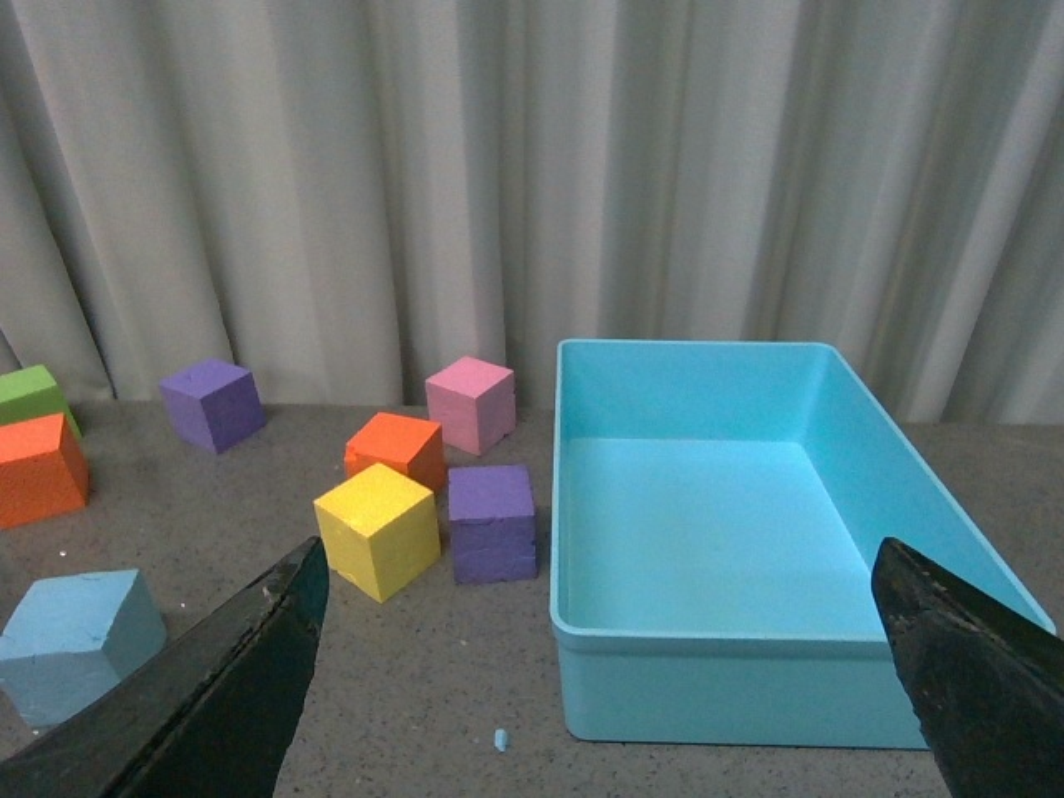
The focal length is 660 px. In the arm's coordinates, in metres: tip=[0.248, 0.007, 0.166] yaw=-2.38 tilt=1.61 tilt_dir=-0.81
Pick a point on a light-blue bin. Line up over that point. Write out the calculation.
Light-blue bin: at (732, 692)
Where the gripper would land: below the image
Gap right in the image ≈ 0.085 m
Gap up in the image ≈ 0.148 m
Image right, in the arm's axes = (cos(yaw), sin(yaw)) = (cos(-2.38), sin(-2.38)) = (-0.724, -0.690)
Image up, in the arm's axes = (-sin(yaw), cos(yaw)) = (0.690, -0.724)
Move = gap right × image right + gap up × image up = 0.085 × (-0.724, -0.690) + 0.148 × (0.690, -0.724) = (0.041, -0.166) m
Goal = tip + move = (0.248, 0.007) + (0.041, -0.166) = (0.289, -0.159) m
Distance to move = √(0.041² + (-0.166)²) = 0.171 m
Lined up before moving (within 0.02 m)? 0.171 ≥ 0.02, so no
